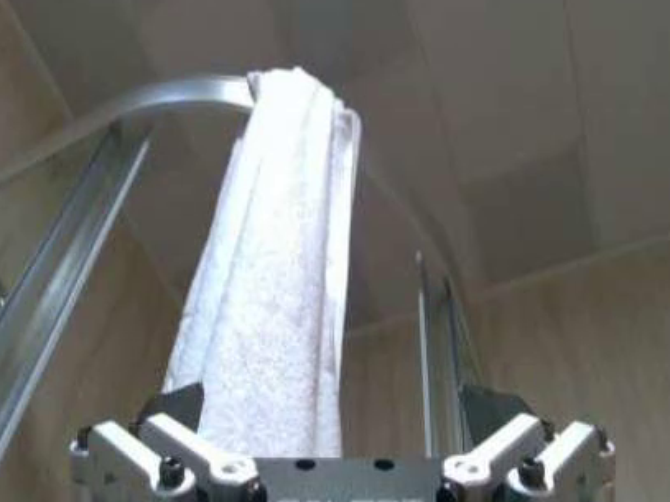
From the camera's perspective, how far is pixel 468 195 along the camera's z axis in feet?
4.505

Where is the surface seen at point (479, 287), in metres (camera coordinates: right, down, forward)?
(0.398, 0.073, 1.505)

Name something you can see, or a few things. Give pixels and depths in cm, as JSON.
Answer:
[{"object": "white towel", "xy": [275, 264], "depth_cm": 51.7}]

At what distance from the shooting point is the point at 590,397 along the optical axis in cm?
124.4

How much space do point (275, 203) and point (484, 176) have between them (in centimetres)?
88.0

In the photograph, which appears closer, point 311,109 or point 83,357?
point 311,109

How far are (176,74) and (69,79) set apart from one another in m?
0.281

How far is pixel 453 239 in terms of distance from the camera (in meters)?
1.440

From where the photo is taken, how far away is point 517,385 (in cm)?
132.4

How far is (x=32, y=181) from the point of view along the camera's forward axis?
3.260 ft

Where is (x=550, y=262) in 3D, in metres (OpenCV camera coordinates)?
(0.571, 0.021, 1.454)

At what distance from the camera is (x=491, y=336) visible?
1.435 m

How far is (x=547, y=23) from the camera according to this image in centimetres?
115.9

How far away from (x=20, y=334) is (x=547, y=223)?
1.206 m

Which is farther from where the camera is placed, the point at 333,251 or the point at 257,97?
the point at 257,97

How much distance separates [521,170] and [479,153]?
0.107m

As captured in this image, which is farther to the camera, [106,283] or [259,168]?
[106,283]

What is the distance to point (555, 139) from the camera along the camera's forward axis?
4.215 ft
